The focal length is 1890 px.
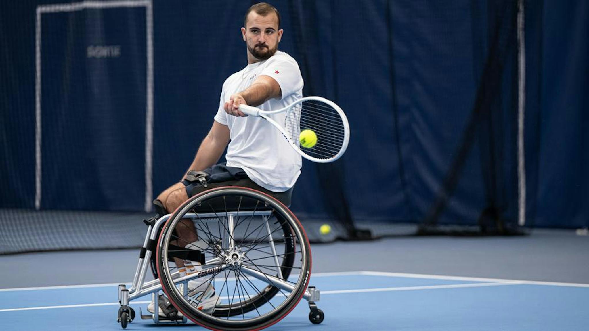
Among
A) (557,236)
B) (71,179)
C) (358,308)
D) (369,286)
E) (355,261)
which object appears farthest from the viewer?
(71,179)

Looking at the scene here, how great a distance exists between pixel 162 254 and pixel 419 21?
1048 cm

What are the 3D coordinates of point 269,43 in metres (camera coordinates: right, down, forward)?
(-0.09, -0.45, 6.99)

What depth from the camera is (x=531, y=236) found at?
1549 centimetres

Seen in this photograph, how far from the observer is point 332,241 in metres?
14.5

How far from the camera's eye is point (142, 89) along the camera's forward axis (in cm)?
1897

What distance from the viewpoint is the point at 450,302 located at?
8391mm

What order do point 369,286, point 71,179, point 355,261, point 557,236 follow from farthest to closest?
point 71,179 → point 557,236 → point 355,261 → point 369,286

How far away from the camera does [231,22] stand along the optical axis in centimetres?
1686

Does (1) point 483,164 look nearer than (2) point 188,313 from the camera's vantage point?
No

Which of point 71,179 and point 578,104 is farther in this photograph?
point 71,179

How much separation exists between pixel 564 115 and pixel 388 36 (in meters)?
1.69

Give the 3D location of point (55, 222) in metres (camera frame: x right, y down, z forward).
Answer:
(-2.27, 0.54, 17.94)

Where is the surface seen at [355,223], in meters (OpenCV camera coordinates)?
(0.55, 0.52, 16.97)

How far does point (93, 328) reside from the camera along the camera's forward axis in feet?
23.0

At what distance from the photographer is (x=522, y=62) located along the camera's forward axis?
53.8 ft

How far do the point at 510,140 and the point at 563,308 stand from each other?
754 cm

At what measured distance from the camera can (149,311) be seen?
288 inches

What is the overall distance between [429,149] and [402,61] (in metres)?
0.83

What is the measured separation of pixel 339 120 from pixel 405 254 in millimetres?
1709

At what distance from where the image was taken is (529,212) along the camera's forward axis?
16016 millimetres

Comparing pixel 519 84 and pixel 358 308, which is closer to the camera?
pixel 358 308

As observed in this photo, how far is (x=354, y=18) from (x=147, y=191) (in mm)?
3507
